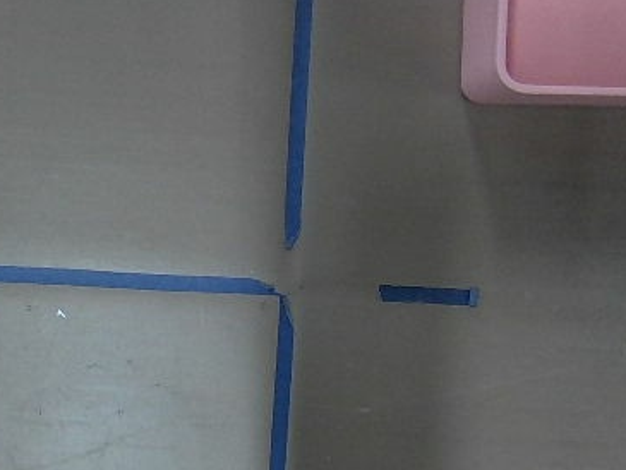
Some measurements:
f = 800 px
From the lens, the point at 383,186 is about 49.0 centimetres away.
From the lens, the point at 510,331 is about 49.9 centimetres away.
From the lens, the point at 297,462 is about 49.1 centimetres away.
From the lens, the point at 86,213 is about 47.8 centimetres away.
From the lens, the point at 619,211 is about 50.1 centimetres away.
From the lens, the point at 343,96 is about 48.7 centimetres away.
